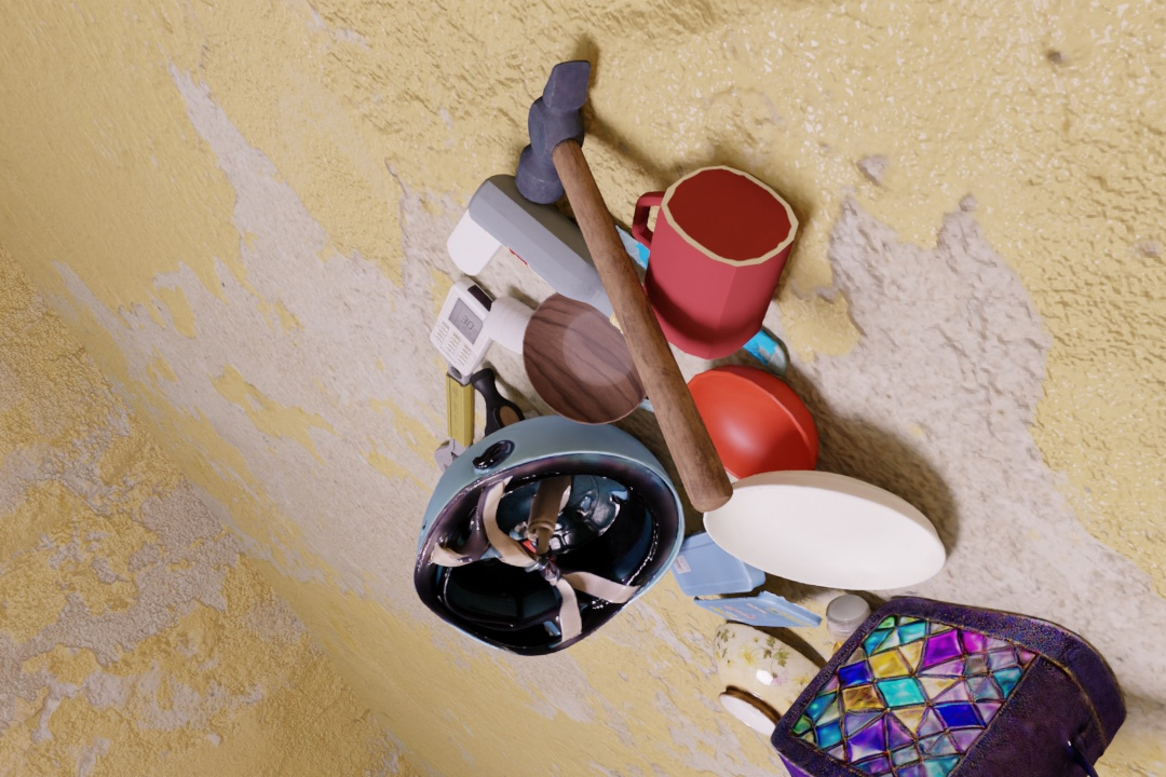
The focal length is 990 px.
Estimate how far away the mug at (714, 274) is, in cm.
66.7
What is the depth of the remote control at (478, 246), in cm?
89.3
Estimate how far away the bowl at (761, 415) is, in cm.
77.8
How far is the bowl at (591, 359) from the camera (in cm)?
84.5
